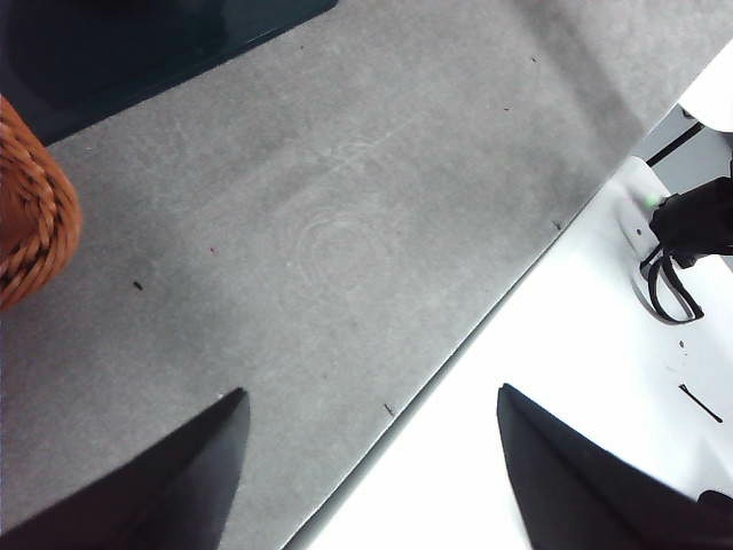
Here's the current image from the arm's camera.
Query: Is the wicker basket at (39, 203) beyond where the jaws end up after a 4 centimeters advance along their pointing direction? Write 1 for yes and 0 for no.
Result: 1
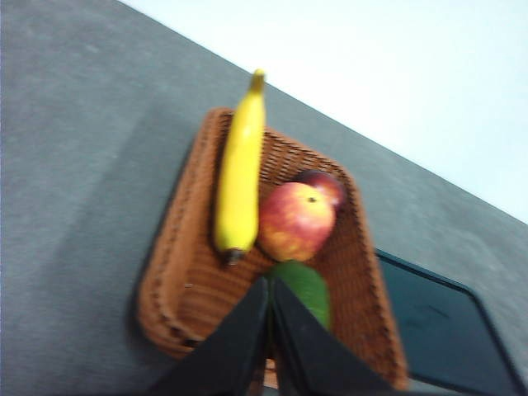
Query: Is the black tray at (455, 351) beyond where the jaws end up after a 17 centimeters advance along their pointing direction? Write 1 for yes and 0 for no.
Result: 1
